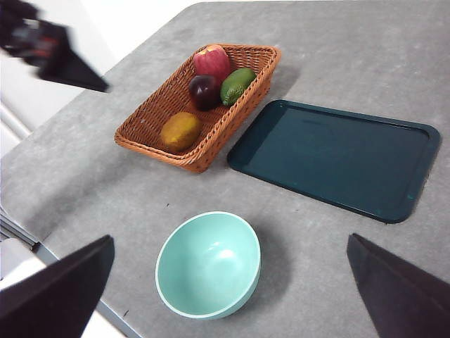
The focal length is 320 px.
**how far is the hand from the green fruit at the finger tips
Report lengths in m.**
Around 0.446 m.

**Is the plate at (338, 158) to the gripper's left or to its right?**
Right.

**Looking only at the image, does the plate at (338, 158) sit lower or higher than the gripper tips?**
Higher.

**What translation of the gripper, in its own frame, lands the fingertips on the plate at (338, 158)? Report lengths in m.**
0.150 m right, 0.075 m down, 0.314 m forward.

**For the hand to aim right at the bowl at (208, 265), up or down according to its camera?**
Down.

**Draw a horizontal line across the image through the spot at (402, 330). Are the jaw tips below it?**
No.

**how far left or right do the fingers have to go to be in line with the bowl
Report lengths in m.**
0.028 m left.

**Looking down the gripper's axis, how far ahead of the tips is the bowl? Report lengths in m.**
Around 0.214 m.

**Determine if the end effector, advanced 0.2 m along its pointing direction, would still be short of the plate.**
Yes.

